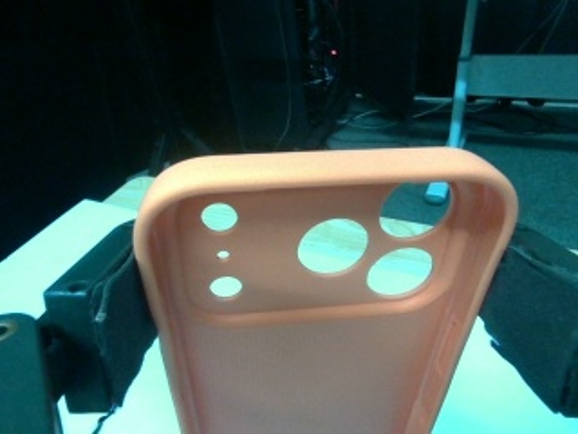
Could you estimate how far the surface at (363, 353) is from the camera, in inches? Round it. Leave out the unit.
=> 4
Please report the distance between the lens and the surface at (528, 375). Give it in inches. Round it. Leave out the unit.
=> 3
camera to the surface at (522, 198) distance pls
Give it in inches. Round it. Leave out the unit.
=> 53
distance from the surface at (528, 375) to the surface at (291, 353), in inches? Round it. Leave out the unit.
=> 2
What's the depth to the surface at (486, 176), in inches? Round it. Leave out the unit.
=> 3
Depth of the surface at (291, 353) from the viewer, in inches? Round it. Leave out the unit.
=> 4
